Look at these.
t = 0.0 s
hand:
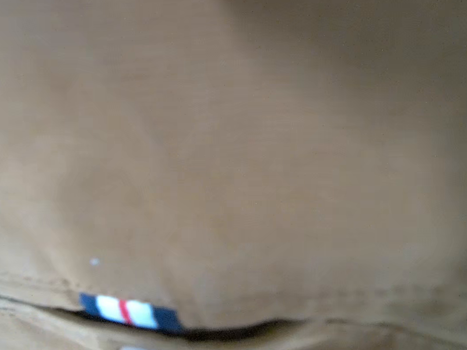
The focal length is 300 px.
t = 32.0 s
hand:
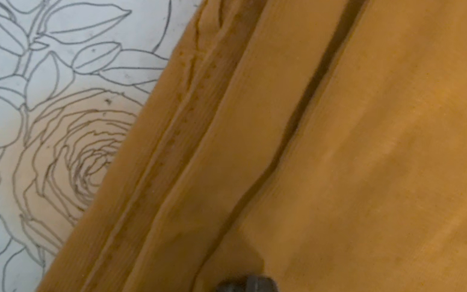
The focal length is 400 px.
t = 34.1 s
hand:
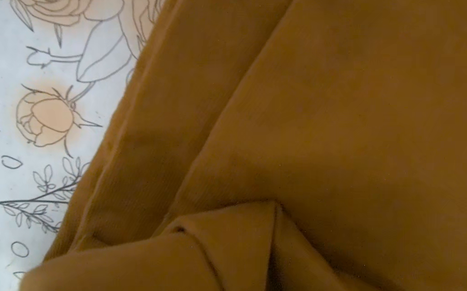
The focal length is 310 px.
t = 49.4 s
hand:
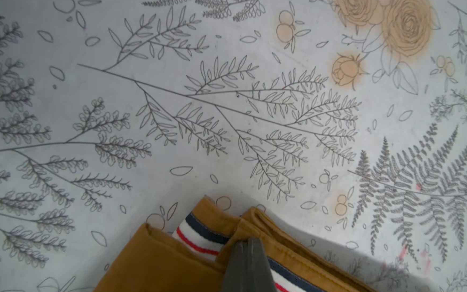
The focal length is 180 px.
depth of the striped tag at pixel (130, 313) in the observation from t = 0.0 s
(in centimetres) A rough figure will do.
8 centimetres or so.

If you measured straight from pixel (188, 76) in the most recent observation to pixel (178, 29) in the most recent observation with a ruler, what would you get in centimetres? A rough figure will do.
Estimated: 2 centimetres.

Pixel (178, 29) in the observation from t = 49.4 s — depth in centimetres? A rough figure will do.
The depth is 9 centimetres.

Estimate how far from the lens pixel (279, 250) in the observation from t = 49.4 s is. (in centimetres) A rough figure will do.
Somewhere near 10 centimetres.

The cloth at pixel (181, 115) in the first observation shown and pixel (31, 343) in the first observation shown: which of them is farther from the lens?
My answer is pixel (31, 343) in the first observation shown.

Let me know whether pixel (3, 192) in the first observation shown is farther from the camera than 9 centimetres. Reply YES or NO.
NO

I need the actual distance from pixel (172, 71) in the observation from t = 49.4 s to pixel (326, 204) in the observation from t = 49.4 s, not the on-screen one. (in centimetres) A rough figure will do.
Just about 11 centimetres.

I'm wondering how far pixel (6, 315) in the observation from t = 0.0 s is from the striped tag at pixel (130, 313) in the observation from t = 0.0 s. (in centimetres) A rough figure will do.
Roughly 4 centimetres in a straight line.

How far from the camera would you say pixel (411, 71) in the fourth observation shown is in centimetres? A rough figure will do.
I'd estimate 11 centimetres.

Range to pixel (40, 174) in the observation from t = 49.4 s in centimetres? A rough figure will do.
The camera is 9 centimetres from pixel (40, 174) in the observation from t = 49.4 s.

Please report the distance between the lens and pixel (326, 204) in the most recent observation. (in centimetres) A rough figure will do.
It's about 11 centimetres away.

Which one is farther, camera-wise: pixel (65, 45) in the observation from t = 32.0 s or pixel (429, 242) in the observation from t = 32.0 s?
Pixel (429, 242) in the observation from t = 32.0 s sits farther back.

